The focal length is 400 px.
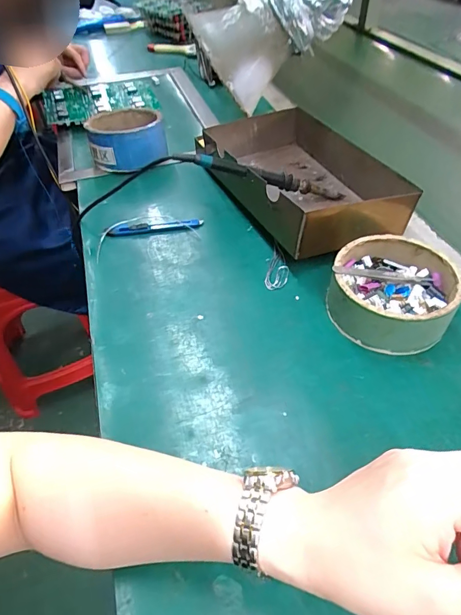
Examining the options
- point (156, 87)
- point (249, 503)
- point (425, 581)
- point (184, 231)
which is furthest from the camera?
point (156, 87)

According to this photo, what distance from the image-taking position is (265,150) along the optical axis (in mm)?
659

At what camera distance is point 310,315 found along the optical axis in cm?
43.5

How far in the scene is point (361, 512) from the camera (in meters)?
0.190

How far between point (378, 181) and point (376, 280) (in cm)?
16.6

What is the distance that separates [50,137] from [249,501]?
1.087 meters

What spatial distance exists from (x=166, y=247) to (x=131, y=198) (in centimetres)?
15.2

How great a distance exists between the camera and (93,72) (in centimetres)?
109.6

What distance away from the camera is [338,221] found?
44.6cm

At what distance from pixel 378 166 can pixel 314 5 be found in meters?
0.290

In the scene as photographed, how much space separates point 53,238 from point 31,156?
17.2cm

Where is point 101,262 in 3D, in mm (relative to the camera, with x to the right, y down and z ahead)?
(-161, -55, 500)

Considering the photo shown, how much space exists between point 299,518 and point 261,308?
25.4cm

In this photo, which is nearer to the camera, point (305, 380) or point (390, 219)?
point (305, 380)

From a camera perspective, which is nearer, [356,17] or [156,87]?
[156,87]

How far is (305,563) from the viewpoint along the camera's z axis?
7.72 inches

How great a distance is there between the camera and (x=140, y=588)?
269mm

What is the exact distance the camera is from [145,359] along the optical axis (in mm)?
399

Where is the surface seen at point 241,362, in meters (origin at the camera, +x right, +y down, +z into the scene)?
(0.011, 0.053, 0.393)

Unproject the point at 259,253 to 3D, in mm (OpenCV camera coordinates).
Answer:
(37, -67, 502)

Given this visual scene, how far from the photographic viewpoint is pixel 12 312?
3.149ft

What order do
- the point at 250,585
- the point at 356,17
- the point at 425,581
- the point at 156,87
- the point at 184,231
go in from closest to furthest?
the point at 425,581
the point at 250,585
the point at 184,231
the point at 156,87
the point at 356,17
